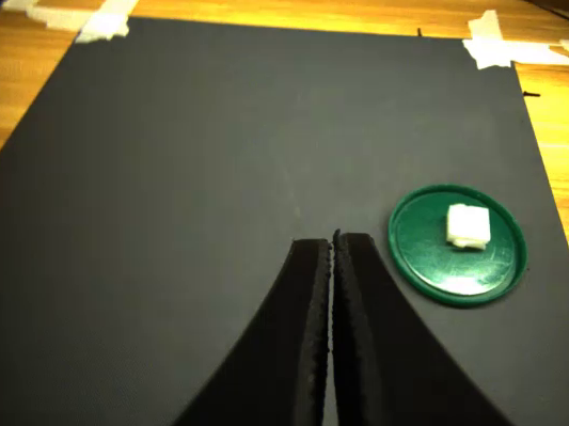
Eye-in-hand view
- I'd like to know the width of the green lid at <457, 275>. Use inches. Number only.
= 2.8
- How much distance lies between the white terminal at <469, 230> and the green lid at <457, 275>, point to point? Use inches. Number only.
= 1.0
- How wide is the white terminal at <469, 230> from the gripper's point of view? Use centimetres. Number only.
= 2.2
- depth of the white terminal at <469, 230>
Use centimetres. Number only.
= 33.7
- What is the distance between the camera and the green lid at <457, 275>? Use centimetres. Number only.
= 32.9
